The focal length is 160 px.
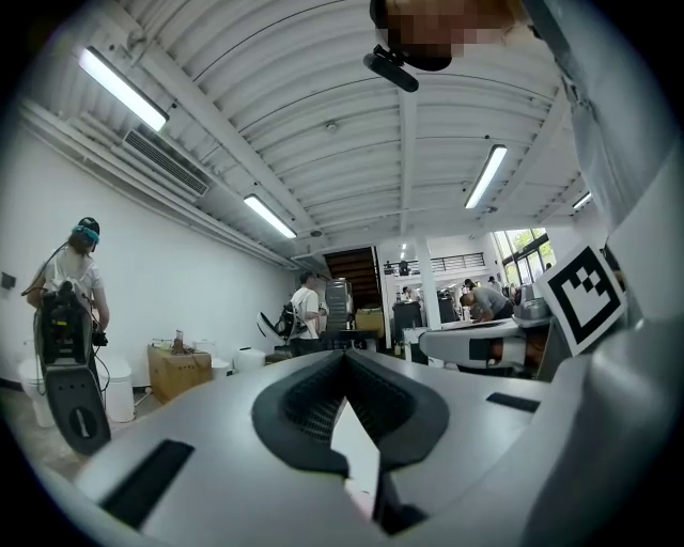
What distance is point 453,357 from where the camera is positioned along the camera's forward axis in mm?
115

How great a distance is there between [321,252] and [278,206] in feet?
5.323

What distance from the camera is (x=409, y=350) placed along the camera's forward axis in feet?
7.822

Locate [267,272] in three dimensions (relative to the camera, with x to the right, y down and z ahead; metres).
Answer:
(-1.915, 0.008, 3.889)

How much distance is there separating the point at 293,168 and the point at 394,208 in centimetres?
185.4

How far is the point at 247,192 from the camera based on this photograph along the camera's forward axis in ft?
6.892

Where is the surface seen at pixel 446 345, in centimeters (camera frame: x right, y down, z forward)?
(9.2, 6.5, 12.3)

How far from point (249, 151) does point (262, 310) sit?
10.448ft

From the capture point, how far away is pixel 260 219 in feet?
9.166

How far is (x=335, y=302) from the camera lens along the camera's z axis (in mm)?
3687

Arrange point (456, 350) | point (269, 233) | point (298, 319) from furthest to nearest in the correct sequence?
point (269, 233), point (298, 319), point (456, 350)

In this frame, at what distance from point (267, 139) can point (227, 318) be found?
291.4cm

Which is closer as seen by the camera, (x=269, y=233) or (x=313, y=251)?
(x=269, y=233)

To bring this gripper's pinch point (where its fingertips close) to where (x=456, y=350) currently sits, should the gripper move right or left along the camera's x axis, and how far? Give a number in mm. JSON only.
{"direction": "right", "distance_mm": 89}

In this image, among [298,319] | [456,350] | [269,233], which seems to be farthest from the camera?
[269,233]

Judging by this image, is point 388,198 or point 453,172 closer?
point 453,172

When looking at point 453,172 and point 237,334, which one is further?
point 237,334

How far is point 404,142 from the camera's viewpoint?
139.0 centimetres

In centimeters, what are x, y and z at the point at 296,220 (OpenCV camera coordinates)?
(-89.2, -100.0, 295.5)

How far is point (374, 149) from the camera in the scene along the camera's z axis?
63.60 inches

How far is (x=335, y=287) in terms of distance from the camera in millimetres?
3783

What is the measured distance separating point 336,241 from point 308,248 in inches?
32.01

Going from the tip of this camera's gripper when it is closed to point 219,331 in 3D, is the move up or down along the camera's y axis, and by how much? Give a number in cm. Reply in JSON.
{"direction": "down", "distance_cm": 98.6}

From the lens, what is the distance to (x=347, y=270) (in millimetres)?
4535

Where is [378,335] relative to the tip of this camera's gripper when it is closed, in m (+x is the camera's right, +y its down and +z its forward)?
(0.652, 1.120, 2.725)

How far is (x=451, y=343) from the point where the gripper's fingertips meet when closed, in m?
0.088

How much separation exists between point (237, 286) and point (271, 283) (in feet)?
3.633
